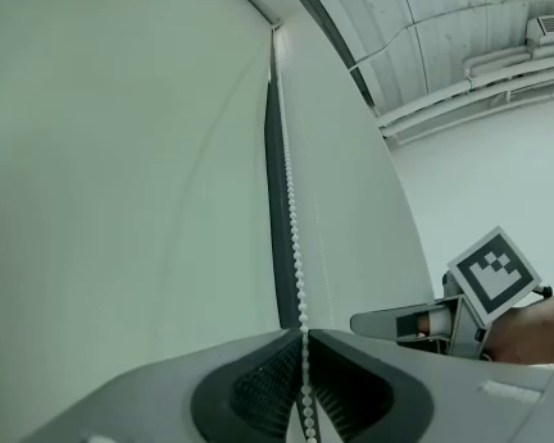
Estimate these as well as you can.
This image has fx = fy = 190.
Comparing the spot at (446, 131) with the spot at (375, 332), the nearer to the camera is the spot at (375, 332).
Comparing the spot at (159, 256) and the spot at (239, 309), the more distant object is the spot at (239, 309).
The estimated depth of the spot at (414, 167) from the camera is 155.3cm.
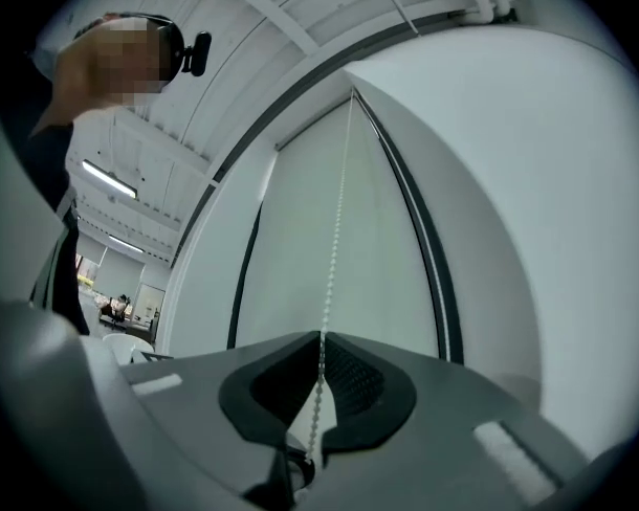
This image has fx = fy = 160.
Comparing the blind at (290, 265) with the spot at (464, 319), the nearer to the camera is the spot at (464, 319).
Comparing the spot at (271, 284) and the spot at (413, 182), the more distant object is the spot at (271, 284).
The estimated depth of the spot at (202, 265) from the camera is 55.8cm.
